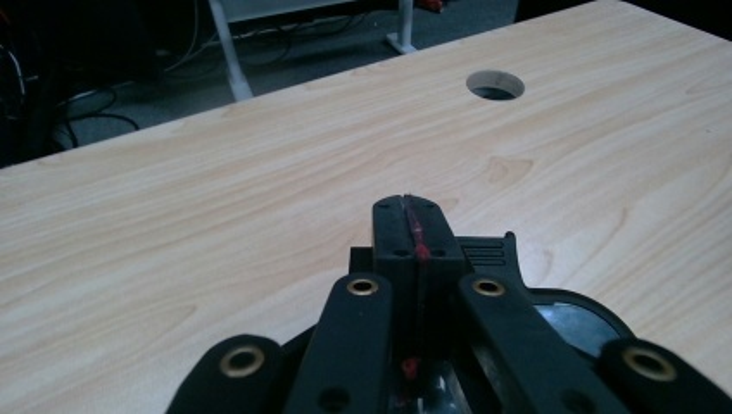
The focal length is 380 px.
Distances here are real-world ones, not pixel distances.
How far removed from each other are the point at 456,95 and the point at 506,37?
4.92 inches

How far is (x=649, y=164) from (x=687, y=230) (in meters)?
0.057

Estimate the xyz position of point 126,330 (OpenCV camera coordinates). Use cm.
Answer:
(-11.9, 6.2, 18.5)

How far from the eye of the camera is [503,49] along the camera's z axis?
14.32 inches

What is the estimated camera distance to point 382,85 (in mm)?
325

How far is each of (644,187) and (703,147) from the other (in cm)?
7.1

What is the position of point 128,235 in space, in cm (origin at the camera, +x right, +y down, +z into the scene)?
(-14.2, 1.7, 22.3)

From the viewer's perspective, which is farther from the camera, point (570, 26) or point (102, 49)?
point (102, 49)

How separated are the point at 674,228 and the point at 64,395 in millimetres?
329

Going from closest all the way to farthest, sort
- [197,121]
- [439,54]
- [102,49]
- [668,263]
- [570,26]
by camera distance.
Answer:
[668,263] → [197,121] → [439,54] → [570,26] → [102,49]

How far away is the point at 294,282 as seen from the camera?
201 millimetres

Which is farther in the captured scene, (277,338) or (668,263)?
(668,263)

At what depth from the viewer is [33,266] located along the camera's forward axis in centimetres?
21.1

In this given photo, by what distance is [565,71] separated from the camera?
335mm

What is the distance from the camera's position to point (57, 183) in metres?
0.254

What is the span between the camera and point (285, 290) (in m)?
0.198

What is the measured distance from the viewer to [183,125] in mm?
294
